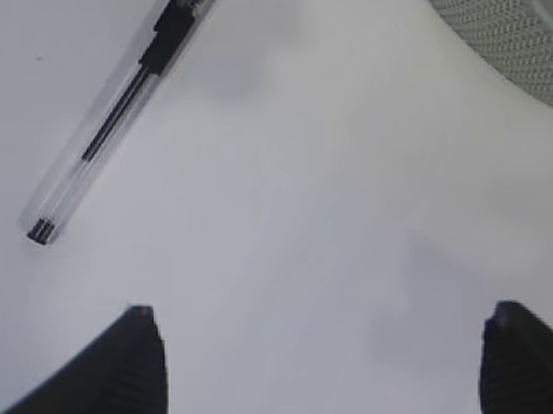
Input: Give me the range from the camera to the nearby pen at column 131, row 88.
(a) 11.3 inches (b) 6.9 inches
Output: (a) 11.3 inches
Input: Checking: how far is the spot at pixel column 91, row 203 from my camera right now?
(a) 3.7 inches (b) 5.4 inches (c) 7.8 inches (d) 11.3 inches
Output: (d) 11.3 inches
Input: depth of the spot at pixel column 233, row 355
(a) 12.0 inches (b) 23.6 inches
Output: (a) 12.0 inches
